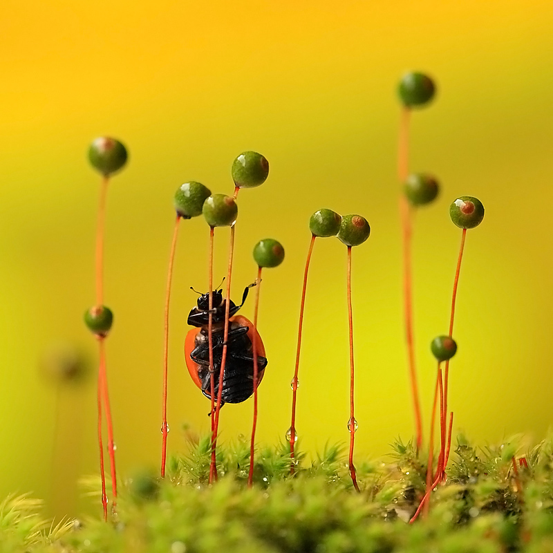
Prompt: The spot at pixel [117, 155]: less than 0.03 m from camera?
(1) Yes
(2) No
Response: 2

Prompt: What's the camera's distance to the green spore capsule at [107, 155]?
(1) 0.054 m
(2) 0.023 m
(3) 0.015 m
(4) 0.035 m
Response: 1

Prompt: How far apart are the curved red stem at [165, 345] and the green spore capsule at [107, 155] in real space, point to point, in meters?
Response: 0.012 m

